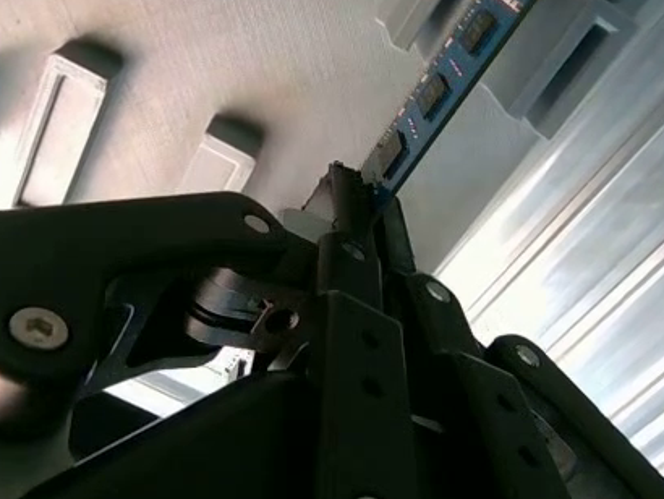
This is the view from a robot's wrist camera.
Question: Where along the depth axis is the surface at (297, 149), counting from the camera?
A: 20 centimeters
B: 41 centimeters
Answer: A: 20 centimeters

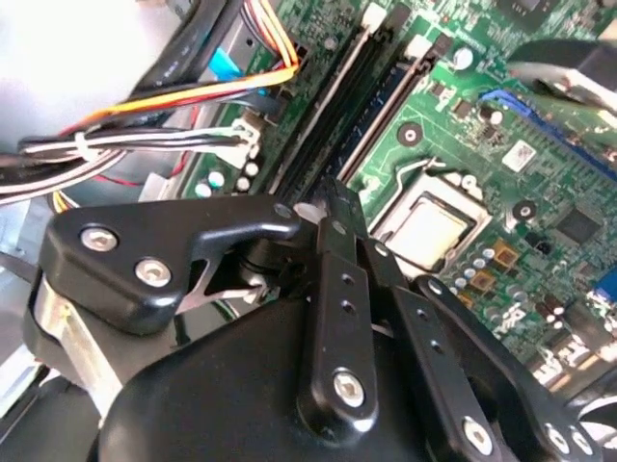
Question: Where along the depth axis is the surface at (556, 343), counting from the camera?
A: 44 centimeters
B: 23 centimeters
Answer: B: 23 centimeters

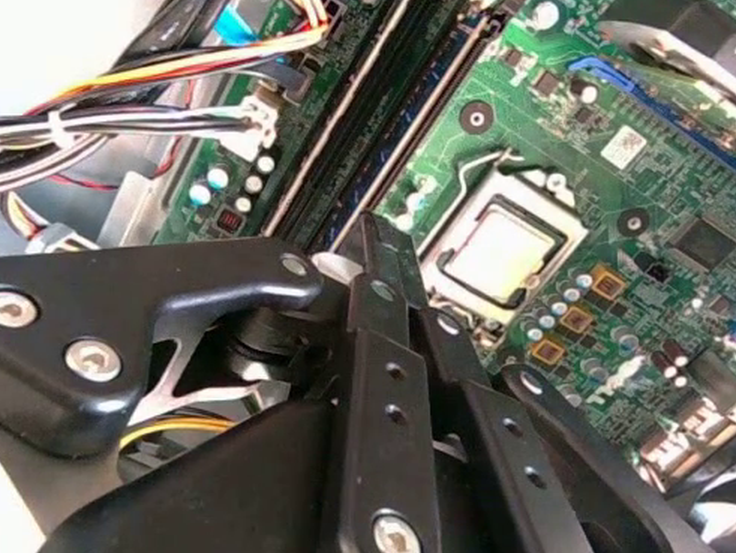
Question: Where along the depth axis is the surface at (529, 282), counting from the camera?
A: 24 centimeters
B: 56 centimeters
C: 85 centimeters
D: 37 centimeters
Answer: A: 24 centimeters

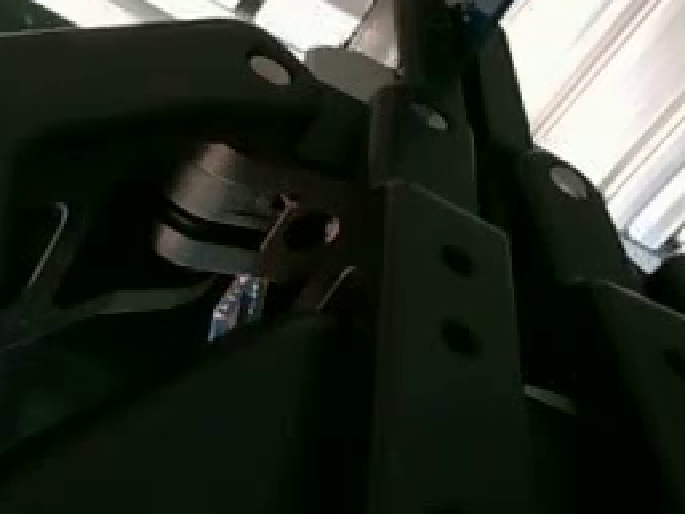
Question: Where along the depth axis is the surface at (654, 395), counting from the camera?
A: 14 centimeters
B: 9 centimeters
Answer: B: 9 centimeters

